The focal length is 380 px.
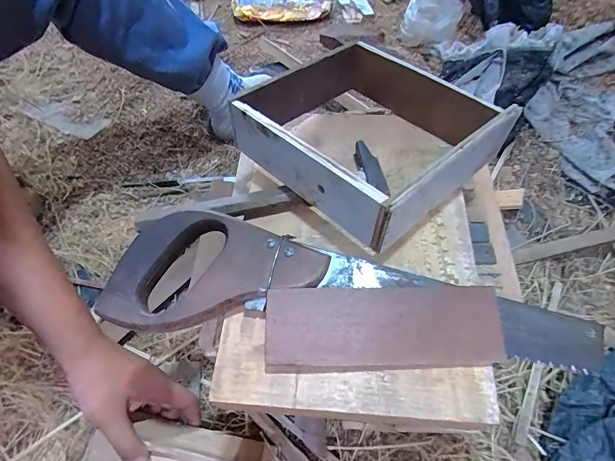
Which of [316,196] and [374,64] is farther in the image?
[374,64]

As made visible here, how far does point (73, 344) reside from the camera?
1.221 ft

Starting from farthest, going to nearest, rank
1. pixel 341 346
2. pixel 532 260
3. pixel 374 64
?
pixel 532 260 → pixel 374 64 → pixel 341 346

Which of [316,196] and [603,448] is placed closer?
[316,196]

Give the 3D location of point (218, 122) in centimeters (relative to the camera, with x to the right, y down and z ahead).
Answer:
(-18.7, -22.7, 80.4)

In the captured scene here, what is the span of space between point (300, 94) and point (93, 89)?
743 mm

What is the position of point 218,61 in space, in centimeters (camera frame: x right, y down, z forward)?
(-16.3, -31.0, 70.2)

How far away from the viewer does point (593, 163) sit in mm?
705

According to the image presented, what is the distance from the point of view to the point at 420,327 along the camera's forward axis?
26.2cm

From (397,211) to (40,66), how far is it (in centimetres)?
106.4

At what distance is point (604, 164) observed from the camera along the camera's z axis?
0.702m

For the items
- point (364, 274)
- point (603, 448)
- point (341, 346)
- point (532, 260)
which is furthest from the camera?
point (532, 260)

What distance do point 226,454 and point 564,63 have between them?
0.968 metres

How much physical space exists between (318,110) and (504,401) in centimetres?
43.7

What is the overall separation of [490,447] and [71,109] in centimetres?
100.4

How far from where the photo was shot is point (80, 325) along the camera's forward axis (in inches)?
14.87

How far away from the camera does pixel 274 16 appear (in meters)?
1.072

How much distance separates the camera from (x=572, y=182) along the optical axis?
2.306ft

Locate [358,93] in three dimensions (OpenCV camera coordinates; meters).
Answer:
(0.051, -0.136, 0.382)

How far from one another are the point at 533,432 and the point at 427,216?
34.5 cm

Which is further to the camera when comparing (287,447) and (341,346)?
(287,447)

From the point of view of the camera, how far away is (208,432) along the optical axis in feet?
1.436

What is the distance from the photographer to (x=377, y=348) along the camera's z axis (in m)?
0.258
